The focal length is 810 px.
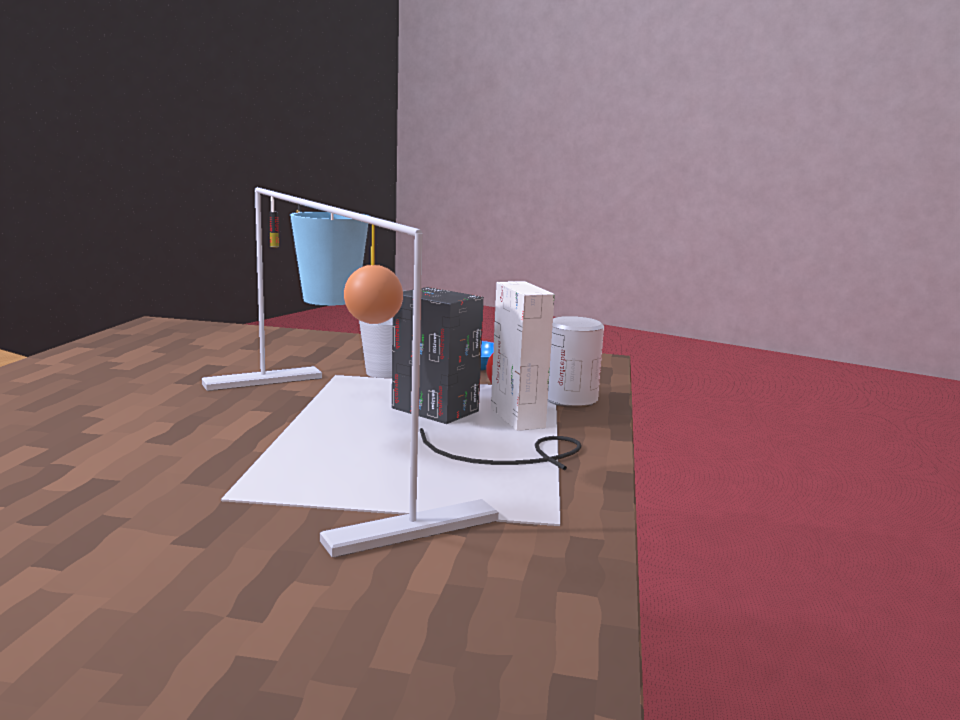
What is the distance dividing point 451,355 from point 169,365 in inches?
18.96

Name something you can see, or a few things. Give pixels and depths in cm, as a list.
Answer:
- ball (373, 294): 71.8 cm
- can (575, 361): 105.1 cm

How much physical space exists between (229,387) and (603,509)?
0.57 metres

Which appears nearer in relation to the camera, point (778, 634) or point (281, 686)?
point (281, 686)

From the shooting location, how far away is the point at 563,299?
474.3 centimetres

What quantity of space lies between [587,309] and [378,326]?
3.62 meters

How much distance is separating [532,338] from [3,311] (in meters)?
2.96

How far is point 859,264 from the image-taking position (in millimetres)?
3885

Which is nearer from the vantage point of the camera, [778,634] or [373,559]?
[373,559]

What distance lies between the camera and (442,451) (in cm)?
88.9

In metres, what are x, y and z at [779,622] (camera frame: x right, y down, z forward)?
(0.651, 0.571, 1.752)

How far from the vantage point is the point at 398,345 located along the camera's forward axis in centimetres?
101.0

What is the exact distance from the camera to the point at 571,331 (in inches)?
41.03

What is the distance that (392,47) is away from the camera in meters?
4.93

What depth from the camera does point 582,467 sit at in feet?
2.88

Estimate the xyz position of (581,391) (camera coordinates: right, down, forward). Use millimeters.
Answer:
(134, 42, 1063)

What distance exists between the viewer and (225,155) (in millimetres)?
3983
